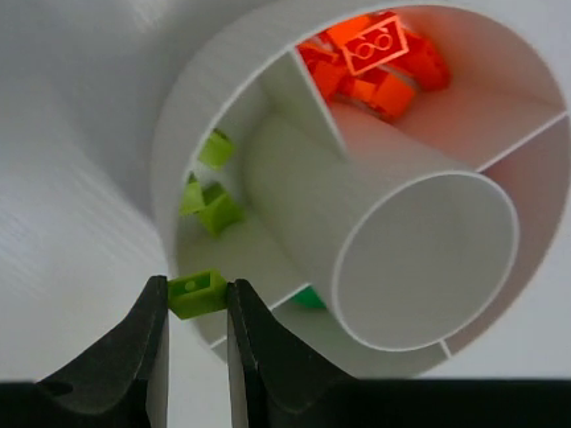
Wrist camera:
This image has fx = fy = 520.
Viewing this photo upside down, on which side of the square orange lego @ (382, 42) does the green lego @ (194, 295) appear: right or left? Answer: right
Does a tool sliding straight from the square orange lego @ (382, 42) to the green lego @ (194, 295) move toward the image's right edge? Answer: no
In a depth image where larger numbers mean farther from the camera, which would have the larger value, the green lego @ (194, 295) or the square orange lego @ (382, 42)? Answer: the square orange lego
